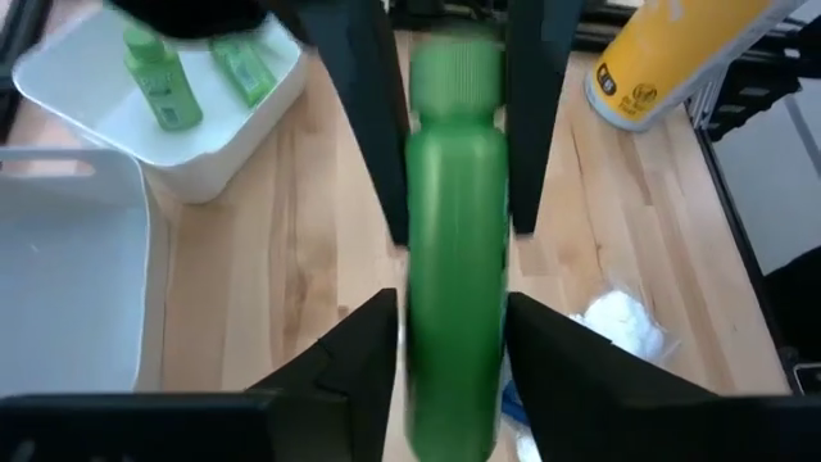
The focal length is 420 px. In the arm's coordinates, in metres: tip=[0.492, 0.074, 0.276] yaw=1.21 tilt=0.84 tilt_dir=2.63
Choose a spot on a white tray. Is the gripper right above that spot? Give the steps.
White tray: pixel (84, 231)
Going straight down, the gripper lands at: (452, 306)
Gap right in the image ~ -0.242 m
Gap up in the image ~ 0.120 m
Image right, in the arm's axes = (cos(yaw), sin(yaw)) = (cos(1.21), sin(1.21)) = (0.353, 0.936)
Image up, in the arm's axes = (-sin(yaw), cos(yaw)) = (-0.936, 0.353)
Move = gap right * image right + gap up * image up = -0.242 * (0.353, 0.936) + 0.120 * (-0.936, 0.353) = (-0.198, -0.184) m
Goal = tip + move = (0.492, 0.074) + (-0.198, -0.184) = (0.294, -0.110) m
Distance to move = sqrt((-0.198)**2 + (-0.184)**2) = 0.270 m
Lined up (within 0.02 m)? 0.270 >= 0.02, so no
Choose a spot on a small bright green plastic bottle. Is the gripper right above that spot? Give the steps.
Small bright green plastic bottle: pixel (152, 59)
Going straight down, the gripper lands at: (452, 306)
Gap right in the image ~ -0.185 m
Gap up in the image ~ 0.220 m
Image right, in the arm's axes = (cos(yaw), sin(yaw)) = (cos(1.21), sin(1.21)) = (0.353, 0.936)
Image up, in the arm's axes = (-sin(yaw), cos(yaw)) = (-0.936, 0.353)
Move = gap right * image right + gap up * image up = -0.185 * (0.353, 0.936) + 0.220 * (-0.936, 0.353) = (-0.271, -0.096) m
Goal = tip + move = (0.492, 0.074) + (-0.271, -0.096) = (0.221, -0.022) m
Distance to move = sqrt((-0.271)**2 + (-0.096)**2) = 0.288 m
Lined up (within 0.02 m)? 0.288 >= 0.02, so no
